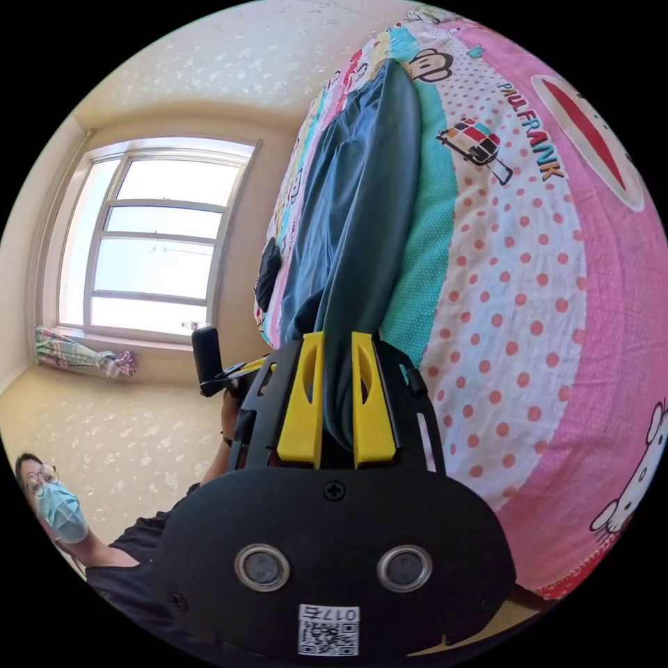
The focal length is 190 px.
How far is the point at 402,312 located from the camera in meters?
0.163

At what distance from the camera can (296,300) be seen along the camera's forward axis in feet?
1.276

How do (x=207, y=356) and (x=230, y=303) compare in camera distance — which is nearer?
(x=207, y=356)

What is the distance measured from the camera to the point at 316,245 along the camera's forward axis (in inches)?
13.08

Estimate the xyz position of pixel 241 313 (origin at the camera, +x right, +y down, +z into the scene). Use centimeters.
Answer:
(-69.3, -21.5, 141.7)

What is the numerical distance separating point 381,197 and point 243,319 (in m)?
1.469

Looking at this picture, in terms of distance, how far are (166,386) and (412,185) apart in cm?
182.3

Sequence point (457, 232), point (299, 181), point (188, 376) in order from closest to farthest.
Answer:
point (457, 232)
point (299, 181)
point (188, 376)

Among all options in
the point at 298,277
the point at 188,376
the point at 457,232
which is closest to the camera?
the point at 457,232

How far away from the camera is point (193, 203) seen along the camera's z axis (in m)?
1.142

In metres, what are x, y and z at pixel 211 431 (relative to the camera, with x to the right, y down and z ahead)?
(-0.702, 0.532, 0.944)

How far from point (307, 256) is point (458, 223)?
0.972ft

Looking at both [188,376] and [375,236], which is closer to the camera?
[375,236]

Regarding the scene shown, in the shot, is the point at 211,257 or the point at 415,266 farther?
the point at 211,257

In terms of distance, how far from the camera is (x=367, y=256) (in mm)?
172

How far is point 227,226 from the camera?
1181 millimetres

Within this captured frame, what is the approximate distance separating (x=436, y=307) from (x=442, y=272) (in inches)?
1.18

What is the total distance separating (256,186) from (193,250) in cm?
72.7

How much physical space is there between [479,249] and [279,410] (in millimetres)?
166

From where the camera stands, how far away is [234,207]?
1.160 metres

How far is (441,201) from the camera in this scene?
0.441ft

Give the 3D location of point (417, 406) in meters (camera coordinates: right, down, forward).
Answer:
(0.036, 0.027, 0.074)

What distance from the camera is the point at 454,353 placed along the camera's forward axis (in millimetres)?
121
